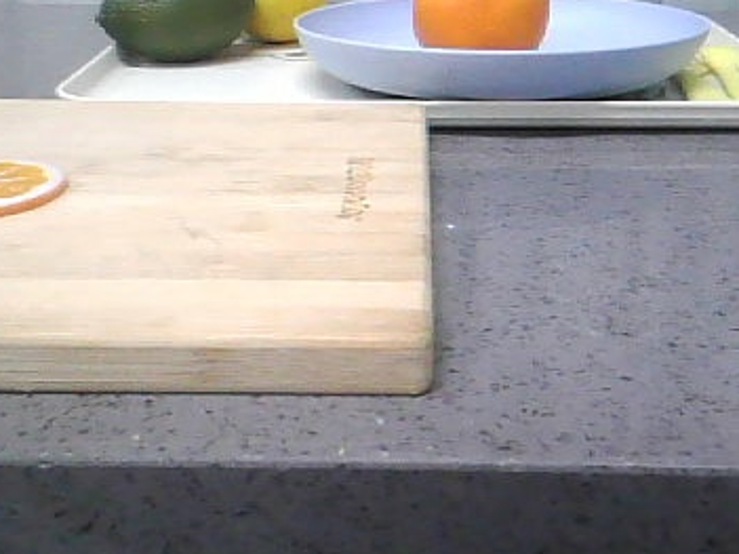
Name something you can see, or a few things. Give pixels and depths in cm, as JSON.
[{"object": "green lime", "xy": [186, 3], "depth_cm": 59.0}]
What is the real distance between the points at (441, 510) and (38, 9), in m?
0.737
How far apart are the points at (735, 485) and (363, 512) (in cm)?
8.9
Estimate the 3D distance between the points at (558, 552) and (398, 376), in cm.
5.9
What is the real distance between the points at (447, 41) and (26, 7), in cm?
47.1
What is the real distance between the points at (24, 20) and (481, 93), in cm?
53.0
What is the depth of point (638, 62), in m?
0.483
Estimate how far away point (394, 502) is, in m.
0.249
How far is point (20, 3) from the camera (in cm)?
85.0
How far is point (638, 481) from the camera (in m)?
0.245
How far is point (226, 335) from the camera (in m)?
0.267
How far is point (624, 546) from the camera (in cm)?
25.3
